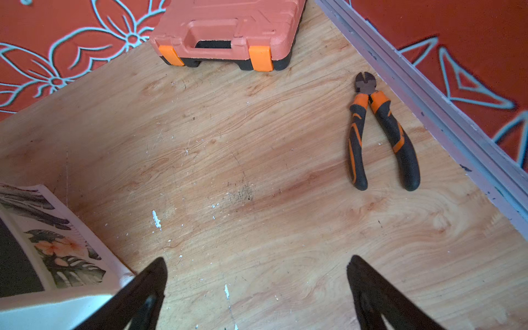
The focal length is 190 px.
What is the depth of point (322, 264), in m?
0.204
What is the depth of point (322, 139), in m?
0.255
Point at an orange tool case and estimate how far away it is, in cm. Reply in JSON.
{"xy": [244, 32], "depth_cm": 28.3}
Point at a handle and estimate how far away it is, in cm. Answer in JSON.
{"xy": [396, 135], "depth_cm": 21.5}
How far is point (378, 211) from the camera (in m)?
0.209
